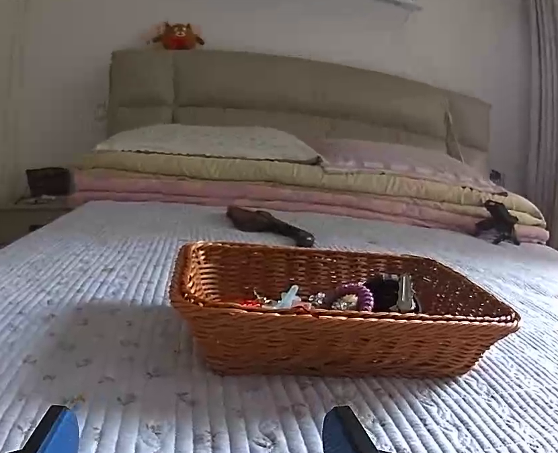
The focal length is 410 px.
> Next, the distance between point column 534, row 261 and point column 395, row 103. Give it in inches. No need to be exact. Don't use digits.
forty-four inches
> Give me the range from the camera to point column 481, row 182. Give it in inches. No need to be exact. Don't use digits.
fifty-seven inches
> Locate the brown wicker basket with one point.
column 346, row 338
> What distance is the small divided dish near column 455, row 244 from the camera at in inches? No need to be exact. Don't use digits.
no small divided dish visible
